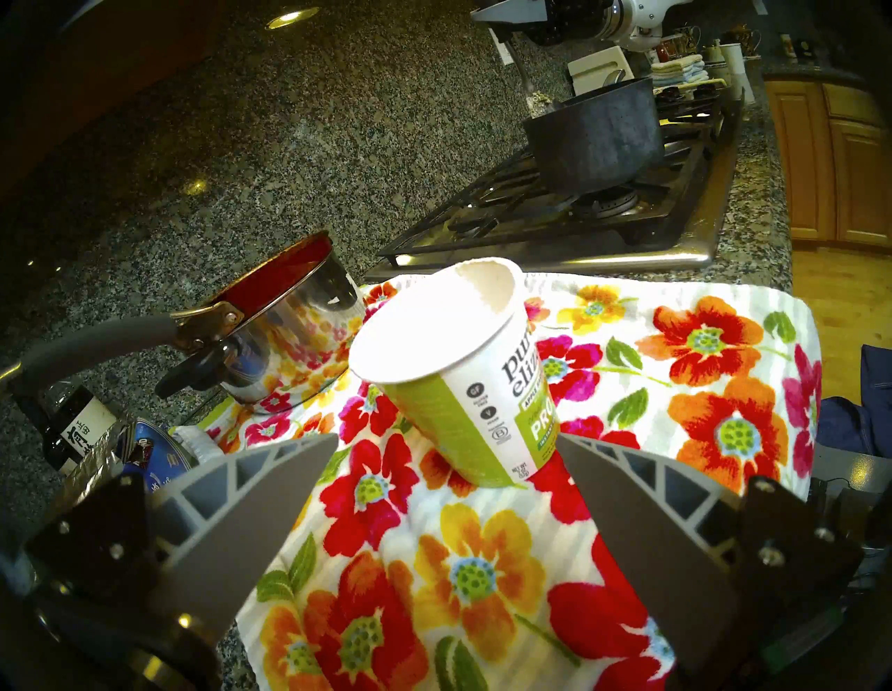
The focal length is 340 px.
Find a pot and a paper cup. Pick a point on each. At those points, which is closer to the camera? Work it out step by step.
Pot: pixel (593, 145), depth: about 30.2 cm
Paper cup: pixel (490, 411), depth: about 13.7 cm
Depths: 13.7 < 30.2
Closer to the camera: paper cup
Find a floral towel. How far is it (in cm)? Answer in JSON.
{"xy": [413, 576], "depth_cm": 15.0}
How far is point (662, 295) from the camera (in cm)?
22.4
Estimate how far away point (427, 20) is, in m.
0.660
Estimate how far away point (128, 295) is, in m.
0.413
